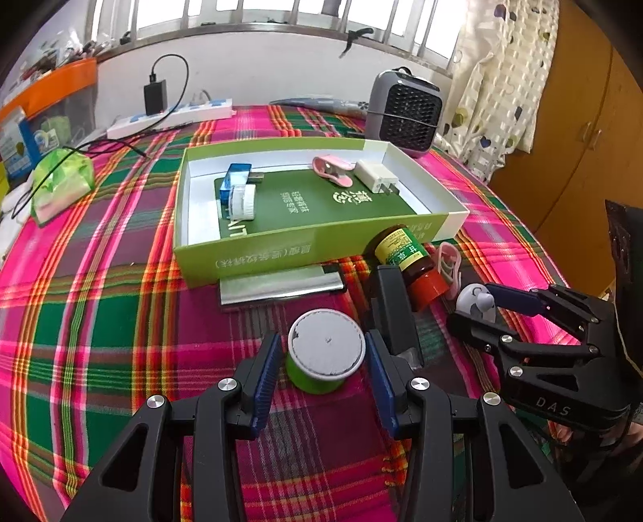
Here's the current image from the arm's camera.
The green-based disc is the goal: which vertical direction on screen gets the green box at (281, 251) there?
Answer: down
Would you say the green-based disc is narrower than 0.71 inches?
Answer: nope
